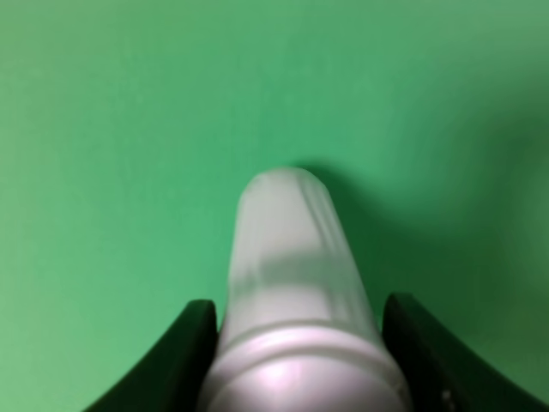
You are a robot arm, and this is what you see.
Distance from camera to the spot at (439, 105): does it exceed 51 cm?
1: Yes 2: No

2

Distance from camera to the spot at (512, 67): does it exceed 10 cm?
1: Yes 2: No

1

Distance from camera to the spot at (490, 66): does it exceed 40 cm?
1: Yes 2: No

2

